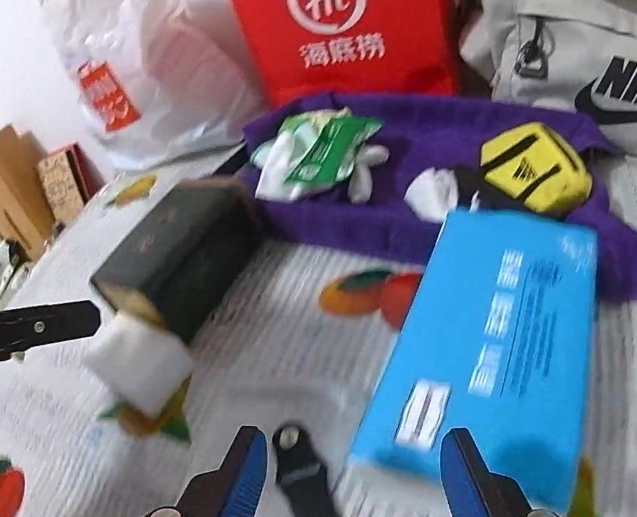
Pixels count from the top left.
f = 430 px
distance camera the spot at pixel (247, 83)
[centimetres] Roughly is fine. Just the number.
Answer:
52
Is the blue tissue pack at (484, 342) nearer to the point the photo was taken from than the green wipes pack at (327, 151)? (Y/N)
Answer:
Y
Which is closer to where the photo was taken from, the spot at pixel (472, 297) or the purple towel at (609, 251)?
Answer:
spot at pixel (472, 297)
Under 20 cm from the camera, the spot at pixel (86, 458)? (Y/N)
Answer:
N
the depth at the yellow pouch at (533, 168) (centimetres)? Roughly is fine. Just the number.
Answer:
29
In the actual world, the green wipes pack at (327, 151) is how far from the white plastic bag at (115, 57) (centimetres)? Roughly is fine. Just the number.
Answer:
29
